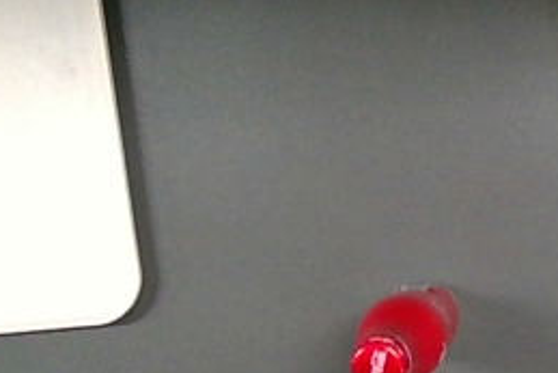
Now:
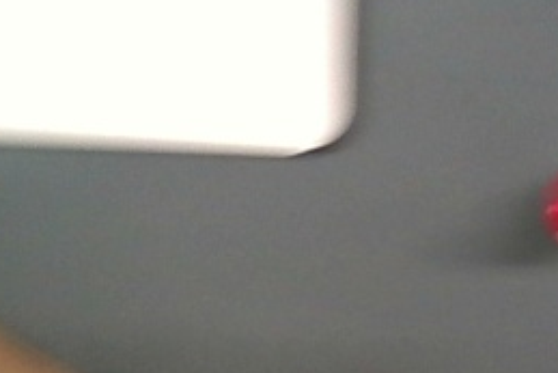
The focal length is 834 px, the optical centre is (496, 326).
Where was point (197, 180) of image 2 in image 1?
out of view
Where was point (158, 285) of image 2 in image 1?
out of view
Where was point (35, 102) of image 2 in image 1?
out of view
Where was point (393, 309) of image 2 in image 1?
out of view
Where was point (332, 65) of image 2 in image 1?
[121, 233]
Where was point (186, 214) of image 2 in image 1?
out of view
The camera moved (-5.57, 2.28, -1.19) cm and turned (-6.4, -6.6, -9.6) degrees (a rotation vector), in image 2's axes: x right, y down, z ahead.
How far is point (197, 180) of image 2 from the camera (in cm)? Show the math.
Same point in image 1: out of view, so can't triangulate
Estimated depth ≈ 63.9 cm
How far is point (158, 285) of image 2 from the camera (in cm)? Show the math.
Same point in image 1: out of view, so can't triangulate
Estimated depth ≈ 66.5 cm
